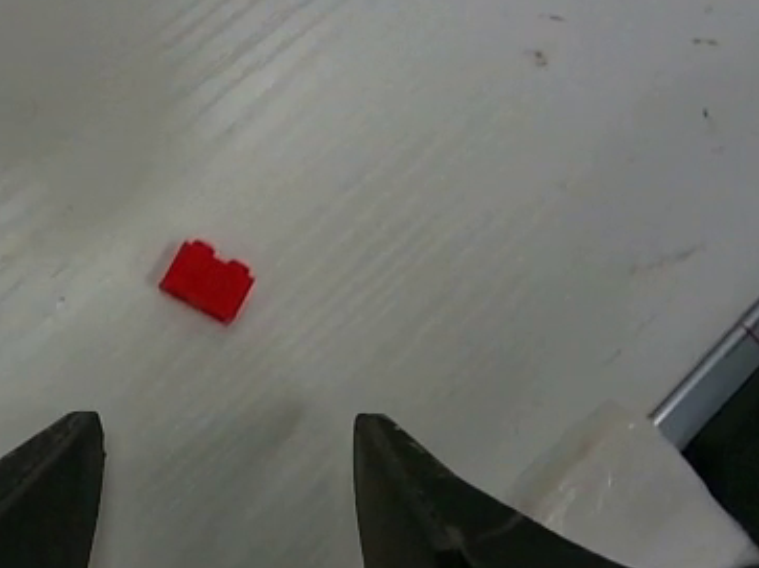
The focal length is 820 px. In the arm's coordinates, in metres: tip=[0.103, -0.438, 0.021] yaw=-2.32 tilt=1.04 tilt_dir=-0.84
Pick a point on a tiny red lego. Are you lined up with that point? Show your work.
Tiny red lego: at (208, 282)
Spot straight below the gripper: (230, 433)
Offset right in the picture ≈ -0.005 m
Offset up in the picture ≈ 0.028 m
Picture right, in the arm's axes = (cos(yaw), sin(yaw)) = (cos(-2.32), sin(-2.32)) = (-0.681, -0.732)
Picture up, in the arm's axes = (-sin(yaw), cos(yaw)) = (0.732, -0.681)
Move = offset right * picture right + offset up * picture up = -0.005 * (-0.681, -0.732) + 0.028 * (0.732, -0.681) = (0.024, -0.015) m
New position = tip + move = (0.103, -0.438) + (0.024, -0.015) = (0.127, -0.453) m
Distance to move = sqrt(0.024^2 + (-0.015)^2) = 0.028 m
Lined up (within 0.02 m)? 0.028 >= 0.02, so no
